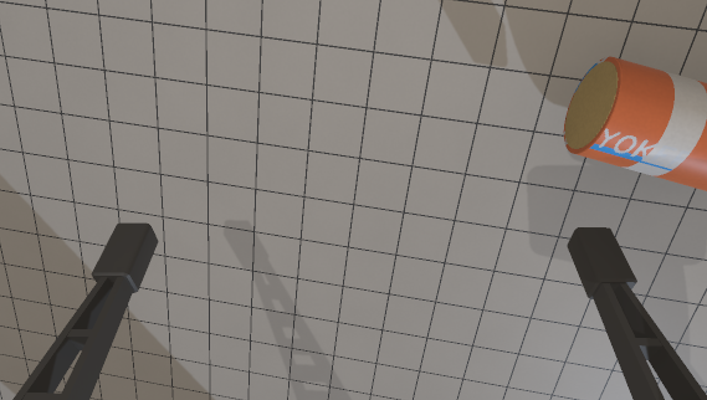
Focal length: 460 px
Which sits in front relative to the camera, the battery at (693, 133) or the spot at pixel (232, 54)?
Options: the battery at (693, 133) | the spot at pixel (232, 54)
the battery at (693, 133)
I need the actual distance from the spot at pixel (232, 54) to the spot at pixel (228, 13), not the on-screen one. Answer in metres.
0.012 metres
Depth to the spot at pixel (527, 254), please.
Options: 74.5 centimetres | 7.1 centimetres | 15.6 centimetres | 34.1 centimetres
15.6 centimetres
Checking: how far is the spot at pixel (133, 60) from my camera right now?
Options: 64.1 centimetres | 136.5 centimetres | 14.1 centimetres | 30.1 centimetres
14.1 centimetres
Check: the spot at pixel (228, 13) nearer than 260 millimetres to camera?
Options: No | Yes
Yes
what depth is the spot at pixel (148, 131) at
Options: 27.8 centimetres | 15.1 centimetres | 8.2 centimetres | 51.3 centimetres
15.1 centimetres
